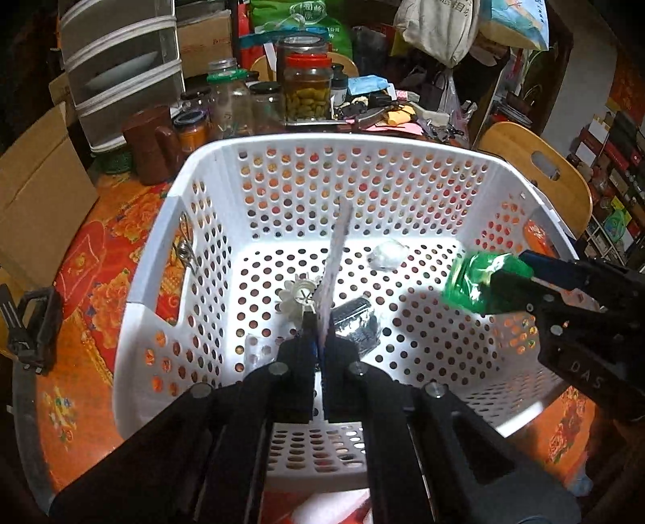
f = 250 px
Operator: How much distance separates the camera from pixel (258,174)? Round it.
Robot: 20 centimeters
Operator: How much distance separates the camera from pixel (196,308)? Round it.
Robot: 15 centimeters
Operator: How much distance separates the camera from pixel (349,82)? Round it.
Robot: 46 centimeters
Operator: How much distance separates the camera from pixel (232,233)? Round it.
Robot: 22 centimeters
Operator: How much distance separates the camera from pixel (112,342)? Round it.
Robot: 18 centimeters
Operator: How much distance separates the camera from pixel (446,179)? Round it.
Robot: 21 centimeters
